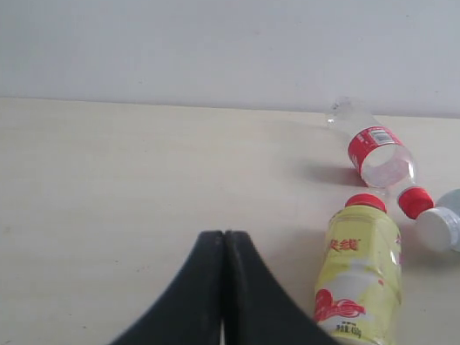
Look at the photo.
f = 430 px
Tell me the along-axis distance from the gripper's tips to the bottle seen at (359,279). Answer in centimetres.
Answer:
15.8
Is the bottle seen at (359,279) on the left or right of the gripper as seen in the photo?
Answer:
right
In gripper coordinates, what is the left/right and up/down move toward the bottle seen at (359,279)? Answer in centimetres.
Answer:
right: 9.6 and down: 12.5
